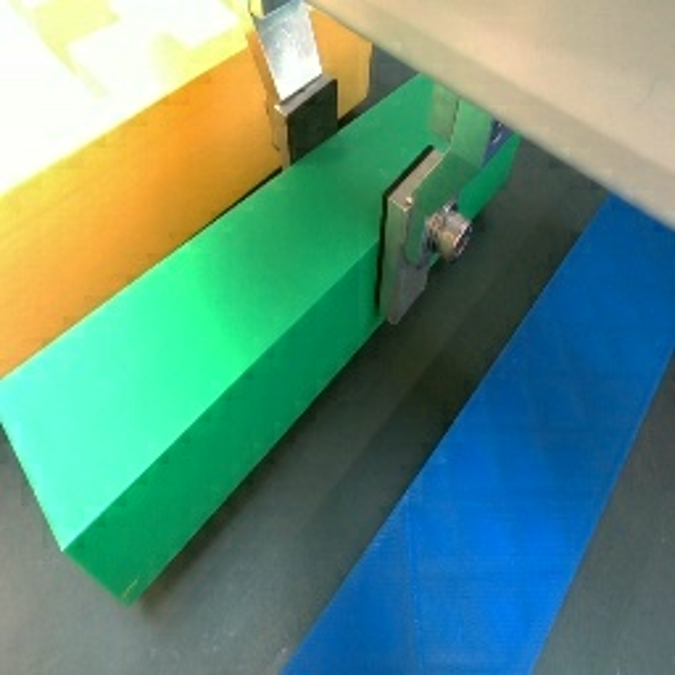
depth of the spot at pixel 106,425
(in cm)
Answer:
10.1 centimeters
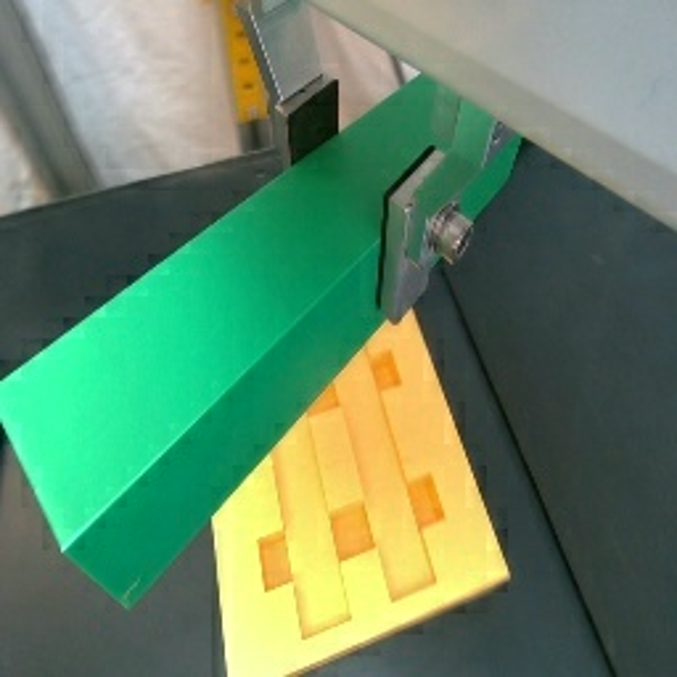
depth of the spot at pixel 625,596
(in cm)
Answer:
34.3 centimeters
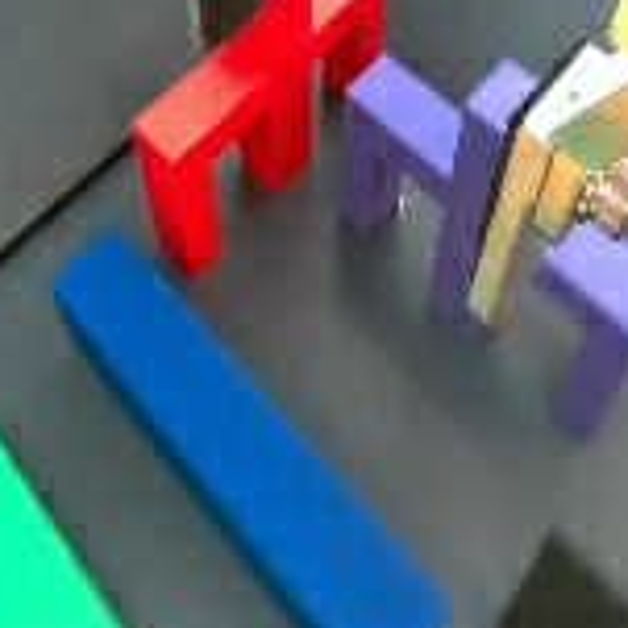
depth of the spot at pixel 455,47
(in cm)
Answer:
38.9 centimeters
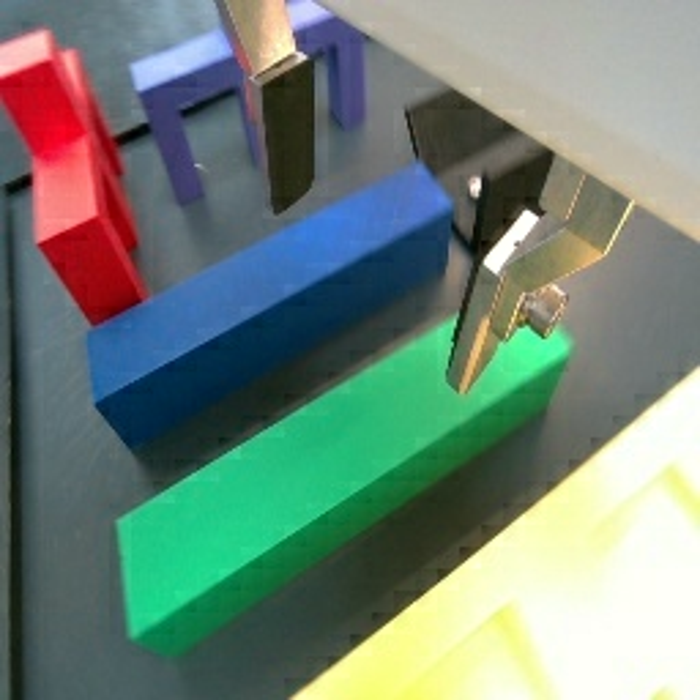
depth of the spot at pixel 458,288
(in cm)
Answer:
25.8 centimeters
